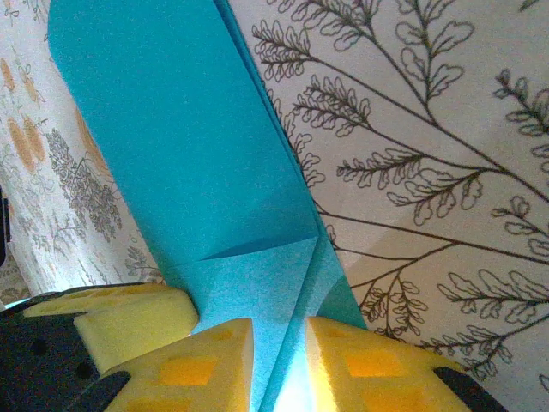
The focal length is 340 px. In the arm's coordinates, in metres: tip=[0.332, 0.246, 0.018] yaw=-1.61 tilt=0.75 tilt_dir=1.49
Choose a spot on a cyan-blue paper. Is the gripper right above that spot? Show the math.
Cyan-blue paper: at (159, 73)
Going straight down, the gripper lands at: (292, 324)
Offset right in the image ~ -0.050 m
Offset up in the image ~ 0.066 m
Image right, in the arm's axes = (cos(yaw), sin(yaw)) = (cos(-1.61), sin(-1.61)) = (-0.039, -0.999)
Image up, in the arm's axes = (-sin(yaw), cos(yaw)) = (0.999, -0.039)
Move = offset right * image right + offset up * image up = -0.050 * (-0.039, -0.999) + 0.066 * (0.999, -0.039) = (0.068, 0.047) m
Goal = tip + move = (0.332, 0.246) + (0.068, 0.047) = (0.400, 0.293) m
Length of the move = sqrt(0.068**2 + 0.047**2) = 0.083 m
Lined up (within 0.02 m)? 0.083 >= 0.02, so no
